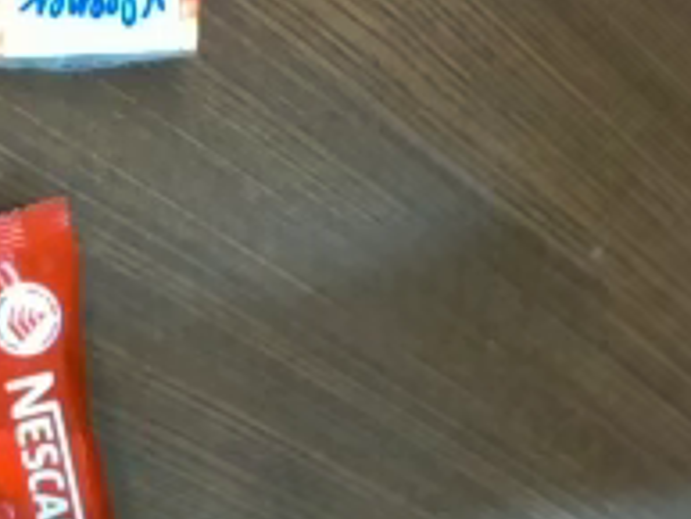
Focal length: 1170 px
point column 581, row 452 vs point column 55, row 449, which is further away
point column 581, row 452
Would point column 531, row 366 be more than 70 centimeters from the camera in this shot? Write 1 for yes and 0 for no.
0
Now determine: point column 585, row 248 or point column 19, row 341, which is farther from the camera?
point column 585, row 248
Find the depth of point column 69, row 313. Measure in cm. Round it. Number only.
24
